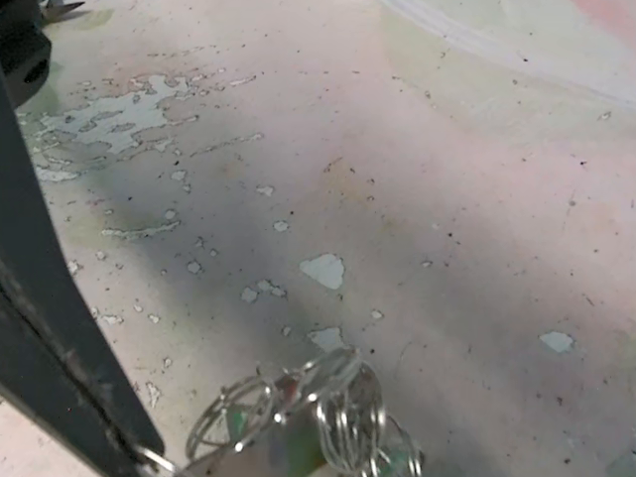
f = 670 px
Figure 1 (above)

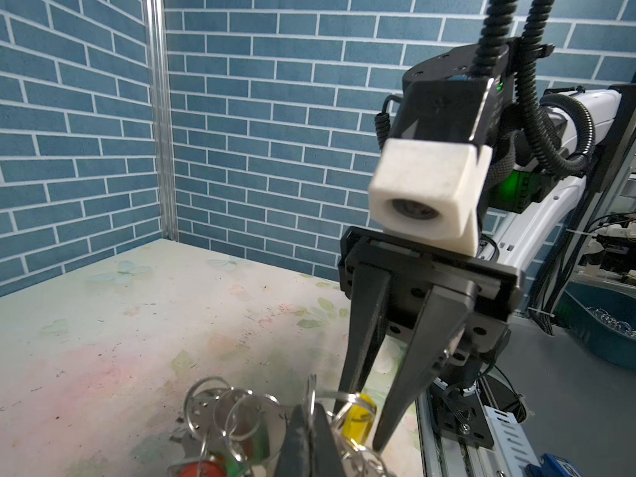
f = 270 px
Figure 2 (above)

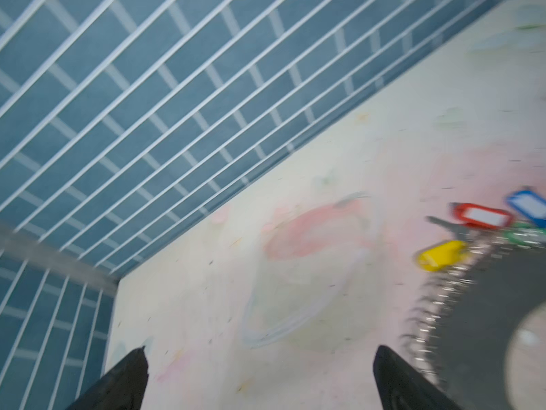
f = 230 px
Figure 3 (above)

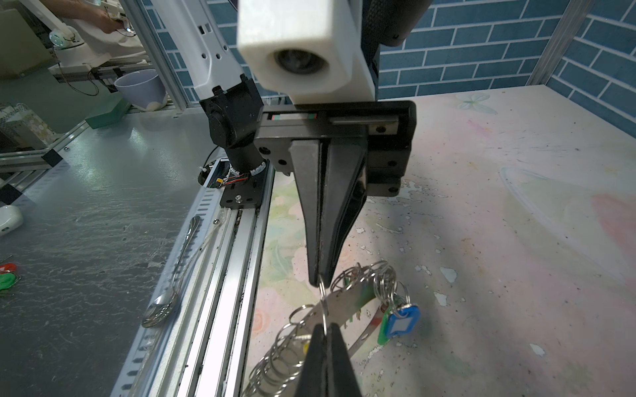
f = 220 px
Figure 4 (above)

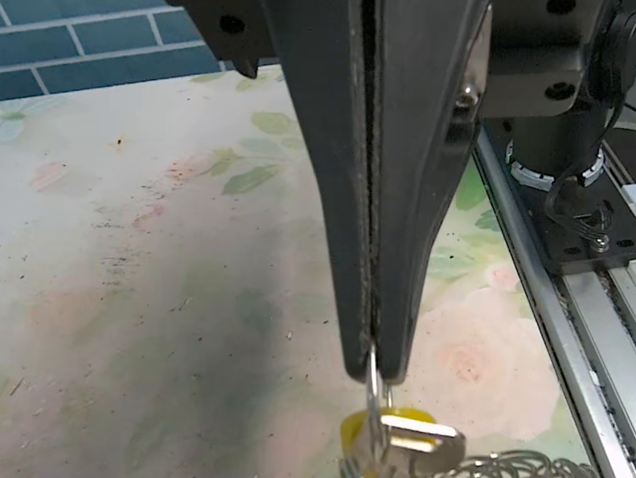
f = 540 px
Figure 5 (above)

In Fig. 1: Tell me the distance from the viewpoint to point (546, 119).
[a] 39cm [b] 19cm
[a]
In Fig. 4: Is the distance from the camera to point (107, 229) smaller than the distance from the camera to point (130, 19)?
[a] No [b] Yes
[b]
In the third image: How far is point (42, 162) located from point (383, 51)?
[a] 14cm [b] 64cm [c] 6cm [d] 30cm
[b]
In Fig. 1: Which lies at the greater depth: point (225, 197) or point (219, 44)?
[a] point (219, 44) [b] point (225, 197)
[a]
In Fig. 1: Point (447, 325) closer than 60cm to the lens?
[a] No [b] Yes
[b]
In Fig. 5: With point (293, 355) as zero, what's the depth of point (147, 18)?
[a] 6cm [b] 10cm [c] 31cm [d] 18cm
[c]
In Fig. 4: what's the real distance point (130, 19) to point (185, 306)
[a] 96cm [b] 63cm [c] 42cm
[b]
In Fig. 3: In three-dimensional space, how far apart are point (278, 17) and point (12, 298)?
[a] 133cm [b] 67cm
[b]
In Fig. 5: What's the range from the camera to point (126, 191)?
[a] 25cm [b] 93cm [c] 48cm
[c]
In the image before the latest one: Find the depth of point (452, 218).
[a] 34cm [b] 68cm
[a]
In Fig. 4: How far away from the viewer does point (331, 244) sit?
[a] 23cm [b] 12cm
[b]
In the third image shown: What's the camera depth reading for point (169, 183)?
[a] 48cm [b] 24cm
[a]
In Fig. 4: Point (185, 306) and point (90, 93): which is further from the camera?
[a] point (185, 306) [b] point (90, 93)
[b]
